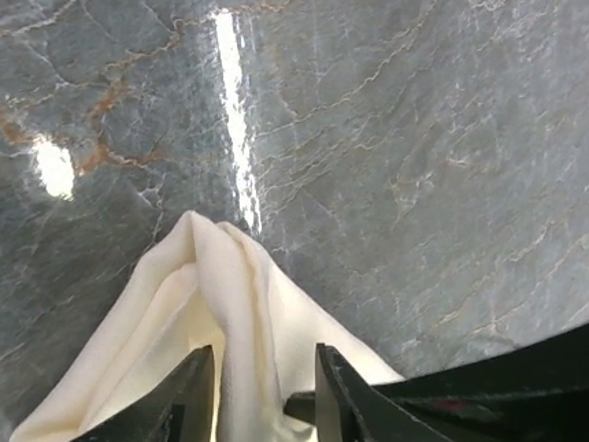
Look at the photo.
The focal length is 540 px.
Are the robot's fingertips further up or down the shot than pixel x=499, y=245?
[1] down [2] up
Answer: [1] down
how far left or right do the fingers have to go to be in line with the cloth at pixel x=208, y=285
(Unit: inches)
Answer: Left by 0.6 inches
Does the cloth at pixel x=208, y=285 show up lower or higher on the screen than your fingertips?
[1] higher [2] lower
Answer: [1] higher
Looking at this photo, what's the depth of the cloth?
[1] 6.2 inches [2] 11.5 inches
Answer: [1] 6.2 inches
